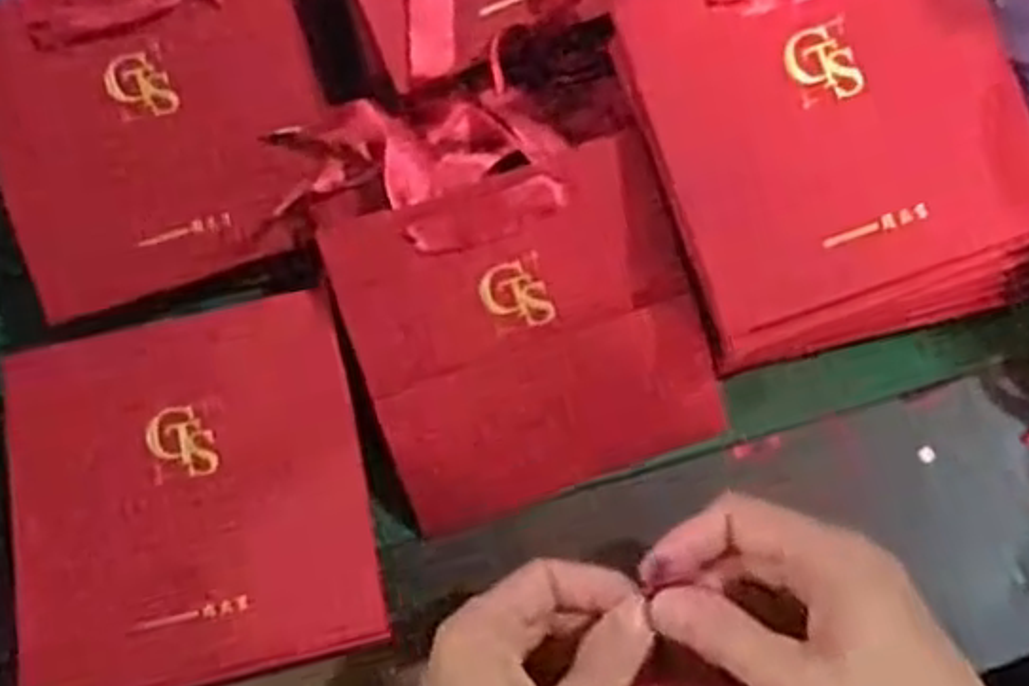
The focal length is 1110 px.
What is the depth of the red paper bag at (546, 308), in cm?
46.2
